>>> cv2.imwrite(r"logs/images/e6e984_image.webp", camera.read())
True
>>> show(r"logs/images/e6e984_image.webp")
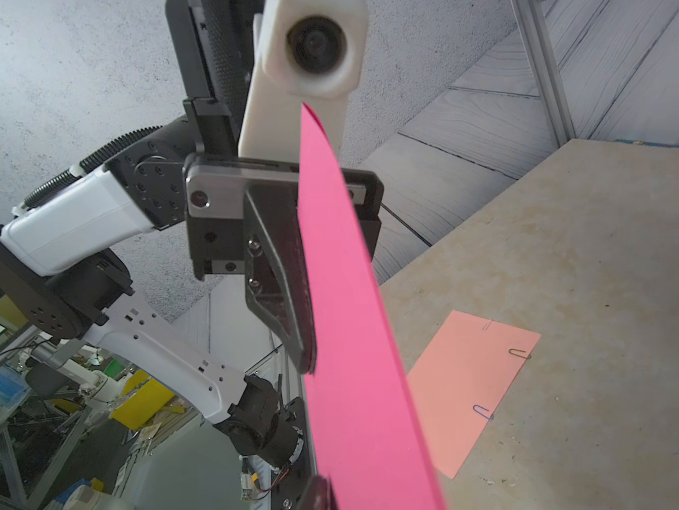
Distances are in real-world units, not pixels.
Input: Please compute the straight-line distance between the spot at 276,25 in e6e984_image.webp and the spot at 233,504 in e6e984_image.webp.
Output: 62.1 cm.
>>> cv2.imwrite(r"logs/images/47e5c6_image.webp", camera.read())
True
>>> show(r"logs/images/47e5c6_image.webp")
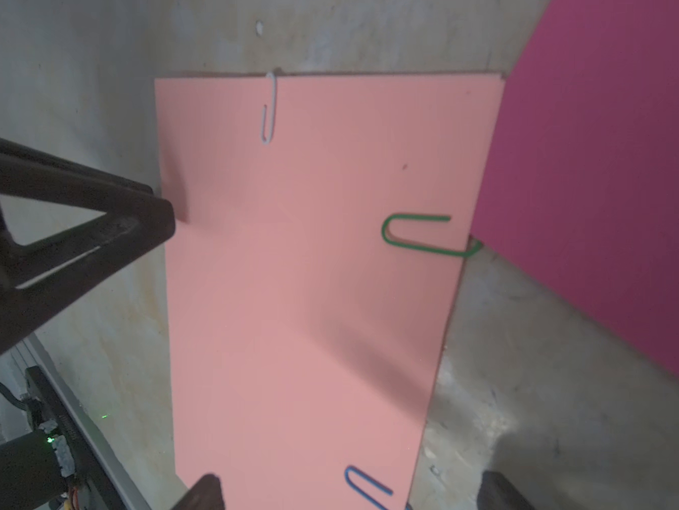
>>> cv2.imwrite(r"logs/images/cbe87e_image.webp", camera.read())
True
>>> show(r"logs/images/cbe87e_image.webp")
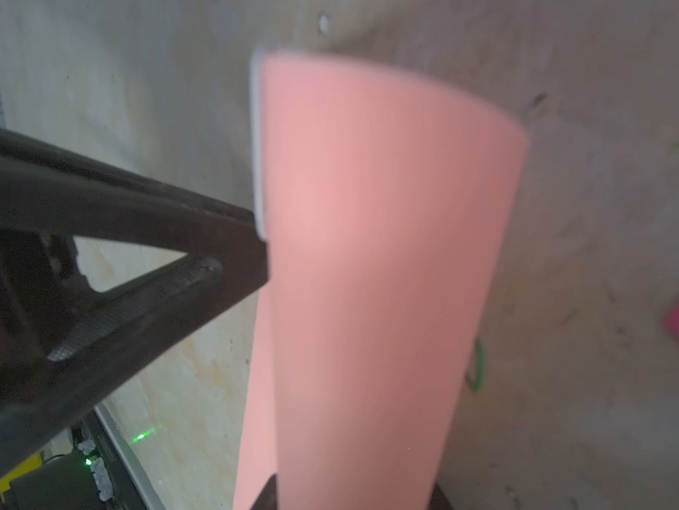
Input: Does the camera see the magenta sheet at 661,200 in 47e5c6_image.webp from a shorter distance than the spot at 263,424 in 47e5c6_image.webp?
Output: Yes.
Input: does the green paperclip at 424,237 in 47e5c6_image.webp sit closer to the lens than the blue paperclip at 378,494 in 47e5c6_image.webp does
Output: Yes.
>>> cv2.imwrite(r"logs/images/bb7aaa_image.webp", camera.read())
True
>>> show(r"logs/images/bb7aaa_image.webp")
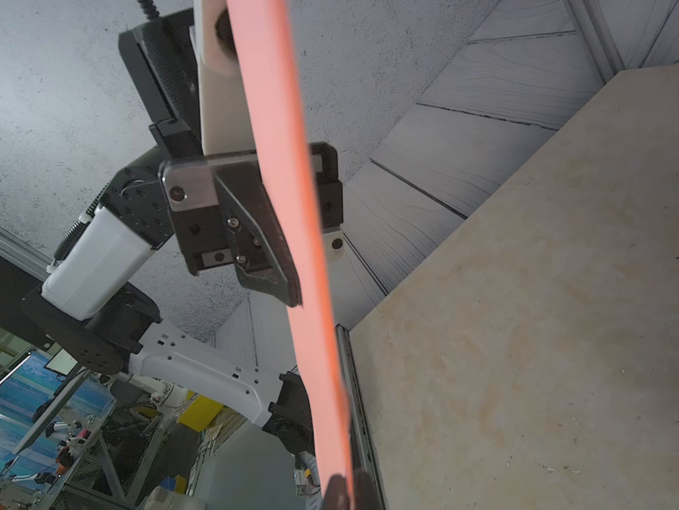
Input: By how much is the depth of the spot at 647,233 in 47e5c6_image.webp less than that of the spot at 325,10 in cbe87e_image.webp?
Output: 2.5 cm.
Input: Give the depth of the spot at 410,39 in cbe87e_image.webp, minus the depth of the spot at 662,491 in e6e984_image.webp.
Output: -17.4 cm.
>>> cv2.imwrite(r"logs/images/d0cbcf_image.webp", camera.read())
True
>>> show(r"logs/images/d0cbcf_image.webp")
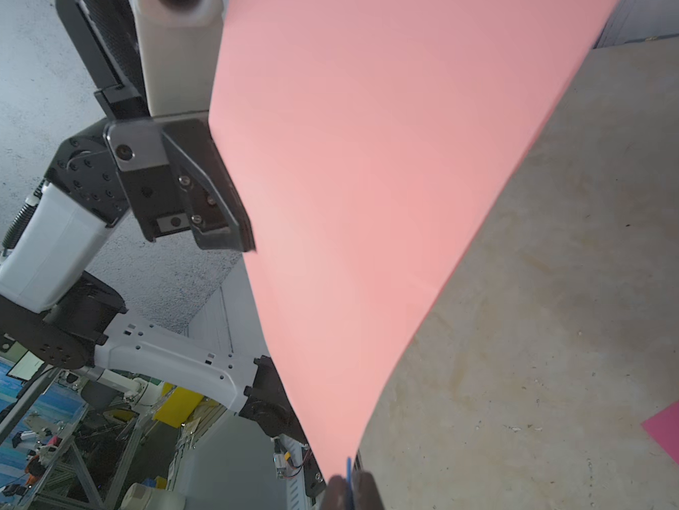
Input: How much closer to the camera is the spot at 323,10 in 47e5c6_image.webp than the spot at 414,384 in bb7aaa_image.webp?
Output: 38.7 cm.
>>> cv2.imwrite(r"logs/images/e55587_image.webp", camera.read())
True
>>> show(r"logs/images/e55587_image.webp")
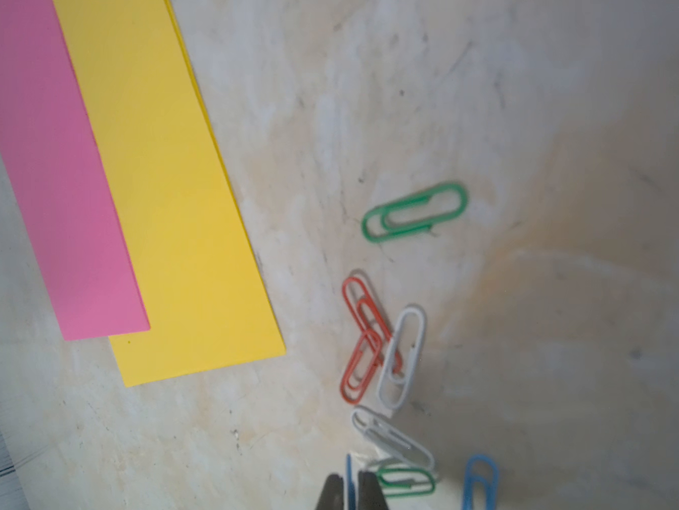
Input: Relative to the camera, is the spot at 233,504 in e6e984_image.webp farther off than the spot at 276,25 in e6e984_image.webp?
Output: Yes.
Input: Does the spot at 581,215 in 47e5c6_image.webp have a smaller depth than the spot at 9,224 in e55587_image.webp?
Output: Yes.
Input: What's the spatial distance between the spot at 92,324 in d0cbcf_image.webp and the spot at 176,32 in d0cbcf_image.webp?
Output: 36.0 cm.
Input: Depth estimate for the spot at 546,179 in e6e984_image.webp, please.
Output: 63.7 cm.
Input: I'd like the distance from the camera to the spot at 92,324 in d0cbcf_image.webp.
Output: 40.0 cm.
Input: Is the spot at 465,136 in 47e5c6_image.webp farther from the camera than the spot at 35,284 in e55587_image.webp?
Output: No.
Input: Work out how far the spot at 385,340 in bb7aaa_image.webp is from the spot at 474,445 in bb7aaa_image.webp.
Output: 26.3 cm.
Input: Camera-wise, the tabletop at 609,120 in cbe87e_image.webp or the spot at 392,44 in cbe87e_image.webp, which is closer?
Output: The tabletop at 609,120 in cbe87e_image.webp.
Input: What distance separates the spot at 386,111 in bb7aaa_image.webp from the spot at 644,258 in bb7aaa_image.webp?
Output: 44.4 cm.
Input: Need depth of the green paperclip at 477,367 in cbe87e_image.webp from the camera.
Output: 7.7 cm.
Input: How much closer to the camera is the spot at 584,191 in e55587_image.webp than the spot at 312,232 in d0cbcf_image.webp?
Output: 3.1 cm.
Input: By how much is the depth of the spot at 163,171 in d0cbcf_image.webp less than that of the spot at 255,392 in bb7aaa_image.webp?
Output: 26.5 cm.
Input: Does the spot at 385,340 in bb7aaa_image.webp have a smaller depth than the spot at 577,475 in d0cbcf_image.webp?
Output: No.
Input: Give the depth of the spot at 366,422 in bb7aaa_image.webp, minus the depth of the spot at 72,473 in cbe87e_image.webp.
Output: 23.8 cm.
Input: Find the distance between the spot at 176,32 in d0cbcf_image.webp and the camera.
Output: 16.2 cm.
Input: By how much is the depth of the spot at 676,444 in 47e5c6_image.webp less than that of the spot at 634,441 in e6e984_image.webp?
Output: 21.9 cm.
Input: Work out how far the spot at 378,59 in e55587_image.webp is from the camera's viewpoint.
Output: 8.3 cm.
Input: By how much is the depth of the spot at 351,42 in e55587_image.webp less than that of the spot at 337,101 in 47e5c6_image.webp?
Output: 2.5 cm.
